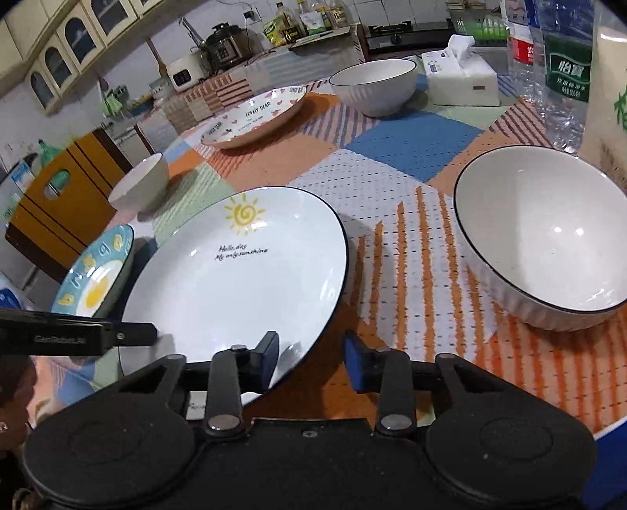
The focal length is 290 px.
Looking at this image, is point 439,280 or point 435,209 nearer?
point 439,280

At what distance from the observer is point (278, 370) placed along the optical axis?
138 mm

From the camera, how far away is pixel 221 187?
361 millimetres

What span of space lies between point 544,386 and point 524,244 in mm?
87

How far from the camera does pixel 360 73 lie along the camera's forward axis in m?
0.35

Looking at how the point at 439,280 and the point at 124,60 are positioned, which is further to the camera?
the point at 124,60

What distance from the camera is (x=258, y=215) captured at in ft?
0.84

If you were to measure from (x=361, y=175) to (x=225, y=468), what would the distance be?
0.27 m

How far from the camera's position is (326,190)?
0.27m

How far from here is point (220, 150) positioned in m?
0.45

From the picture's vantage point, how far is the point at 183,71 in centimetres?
125.5

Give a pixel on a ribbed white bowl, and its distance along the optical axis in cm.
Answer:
[544,243], 13.9 cm

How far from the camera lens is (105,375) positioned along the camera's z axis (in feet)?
0.75

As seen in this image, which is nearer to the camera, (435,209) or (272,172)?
(435,209)

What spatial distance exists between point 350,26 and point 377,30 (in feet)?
0.47

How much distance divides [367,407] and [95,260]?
437 mm

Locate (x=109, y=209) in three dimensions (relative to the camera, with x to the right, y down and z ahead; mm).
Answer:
(-550, -171, 650)

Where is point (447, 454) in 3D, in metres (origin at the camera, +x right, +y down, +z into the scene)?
(0.026, 0.035, 0.044)
